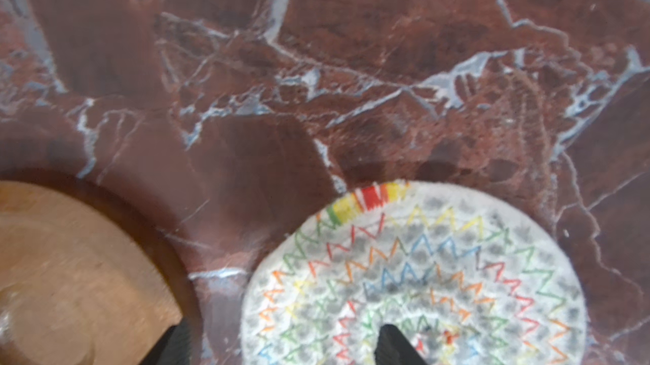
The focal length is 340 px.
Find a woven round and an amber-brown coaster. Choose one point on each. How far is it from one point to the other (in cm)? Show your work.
Woven round: at (427, 258), depth ≈ 10.3 cm
Amber-brown coaster: at (28, 302), depth ≈ 11.8 cm
Gap in the image plane ≈ 13.2 cm
Depth gap = 11.8 − 10.3 = 1.5 cm
Total distance = √(gap in the image plane² + depth gap²) = √(13.2² + 1.5²) = 13.3 cm
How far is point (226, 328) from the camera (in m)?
0.12
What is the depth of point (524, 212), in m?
0.10
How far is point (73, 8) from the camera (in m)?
0.10
